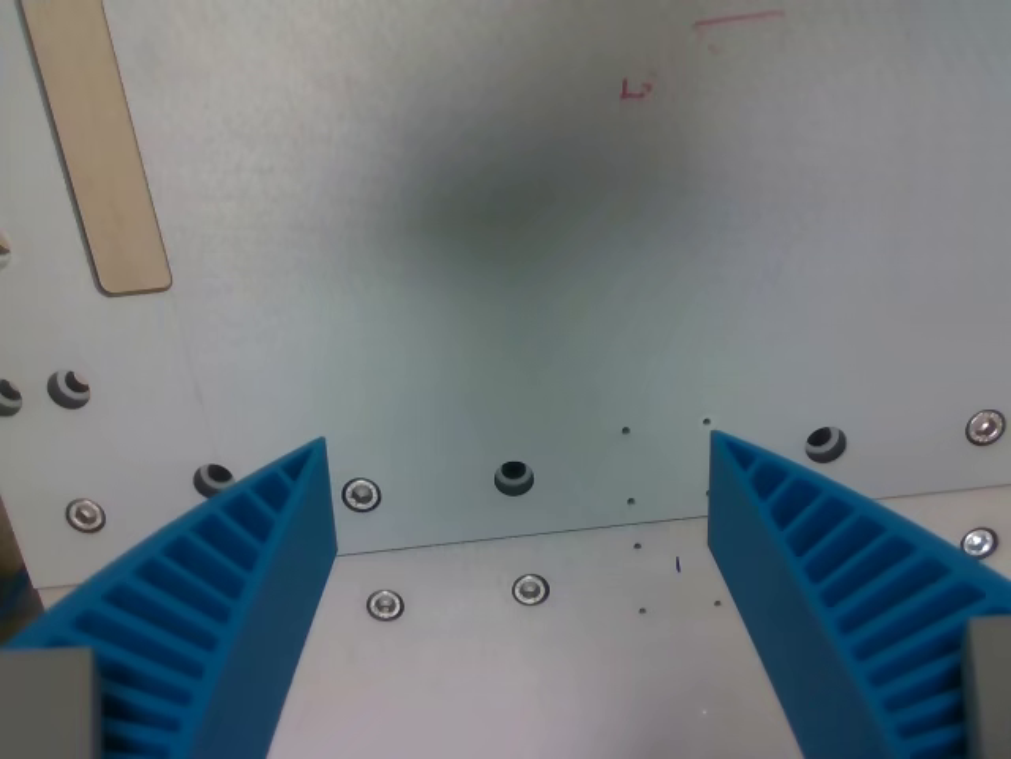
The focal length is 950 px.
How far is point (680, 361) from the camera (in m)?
0.411
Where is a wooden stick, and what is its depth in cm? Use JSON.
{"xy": [98, 143], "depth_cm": 37.3}
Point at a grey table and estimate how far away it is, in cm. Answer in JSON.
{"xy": [474, 285], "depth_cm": 39.6}
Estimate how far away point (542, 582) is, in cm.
45.1
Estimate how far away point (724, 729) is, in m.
0.484
